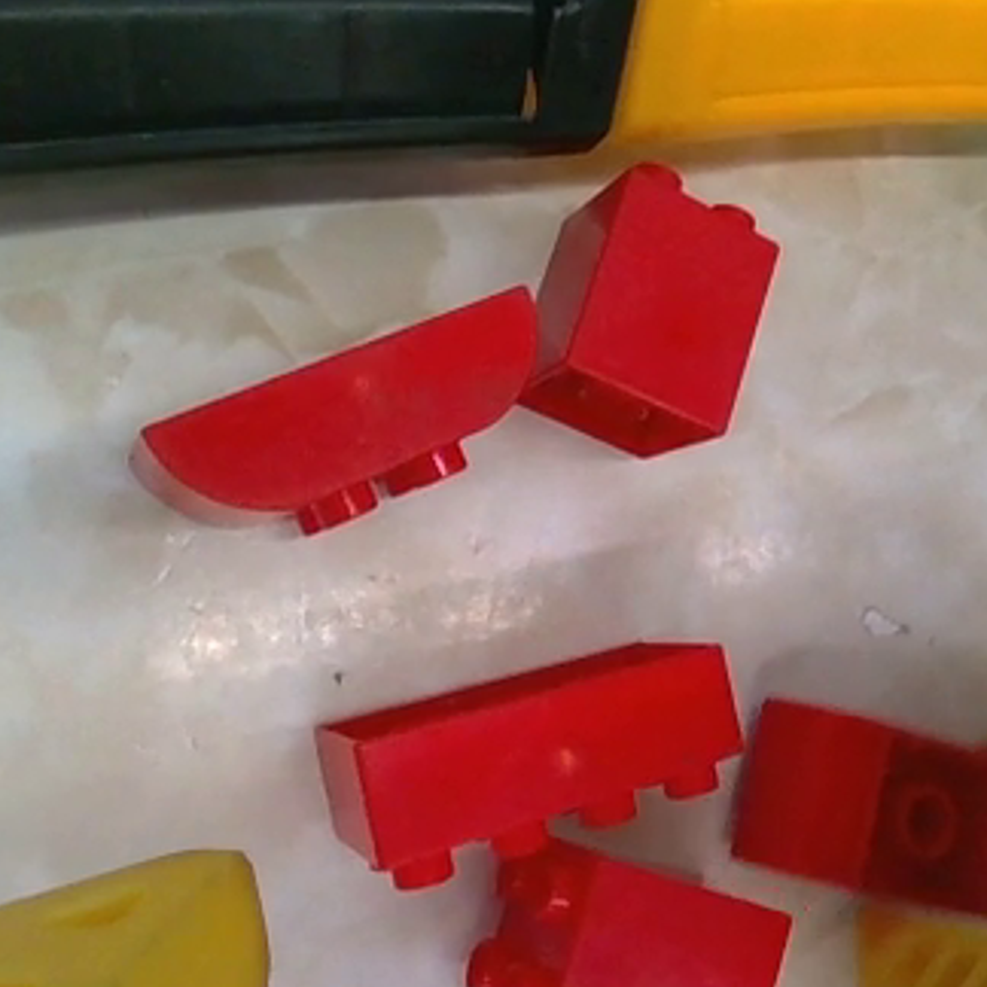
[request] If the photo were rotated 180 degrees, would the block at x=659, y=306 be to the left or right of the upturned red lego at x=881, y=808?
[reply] right
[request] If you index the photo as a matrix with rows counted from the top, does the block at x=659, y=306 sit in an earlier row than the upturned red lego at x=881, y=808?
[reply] yes
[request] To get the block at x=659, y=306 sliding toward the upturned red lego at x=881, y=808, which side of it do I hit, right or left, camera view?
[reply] left
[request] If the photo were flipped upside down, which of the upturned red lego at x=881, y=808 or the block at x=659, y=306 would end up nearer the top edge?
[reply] the upturned red lego
